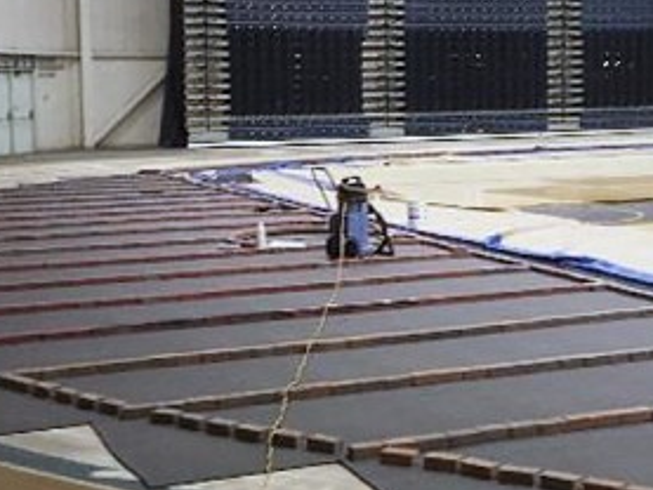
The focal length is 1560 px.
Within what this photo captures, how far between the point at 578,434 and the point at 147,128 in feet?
87.7

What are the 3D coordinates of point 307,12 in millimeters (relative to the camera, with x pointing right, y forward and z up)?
(-395, 33209, 4922)

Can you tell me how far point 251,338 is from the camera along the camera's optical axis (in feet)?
29.6

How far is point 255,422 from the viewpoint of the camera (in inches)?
269

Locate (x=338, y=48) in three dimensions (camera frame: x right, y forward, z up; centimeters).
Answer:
(26, 3360, 423)

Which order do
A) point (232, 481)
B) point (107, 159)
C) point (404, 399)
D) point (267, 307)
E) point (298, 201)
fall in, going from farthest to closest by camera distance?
1. point (107, 159)
2. point (298, 201)
3. point (267, 307)
4. point (404, 399)
5. point (232, 481)

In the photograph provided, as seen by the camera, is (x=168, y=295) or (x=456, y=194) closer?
(x=168, y=295)

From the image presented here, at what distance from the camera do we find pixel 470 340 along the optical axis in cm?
892

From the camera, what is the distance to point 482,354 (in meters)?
8.45

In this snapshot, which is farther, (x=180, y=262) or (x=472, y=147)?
(x=472, y=147)

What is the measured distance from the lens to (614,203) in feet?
57.6

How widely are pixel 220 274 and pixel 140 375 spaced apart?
386 centimetres

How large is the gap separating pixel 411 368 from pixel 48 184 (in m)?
14.1

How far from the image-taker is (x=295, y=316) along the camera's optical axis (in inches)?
384

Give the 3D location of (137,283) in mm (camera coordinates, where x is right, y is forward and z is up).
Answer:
(-1397, 11574, -290)

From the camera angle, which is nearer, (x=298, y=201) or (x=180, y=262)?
(x=180, y=262)

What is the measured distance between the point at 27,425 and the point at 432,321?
10.8ft

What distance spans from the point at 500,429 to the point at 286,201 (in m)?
11.5

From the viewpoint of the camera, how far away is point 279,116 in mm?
33153

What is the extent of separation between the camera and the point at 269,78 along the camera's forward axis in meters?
33.0

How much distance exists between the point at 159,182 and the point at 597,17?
1725 centimetres

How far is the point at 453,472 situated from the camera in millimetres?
5974

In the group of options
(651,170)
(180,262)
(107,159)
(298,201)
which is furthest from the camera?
(107,159)
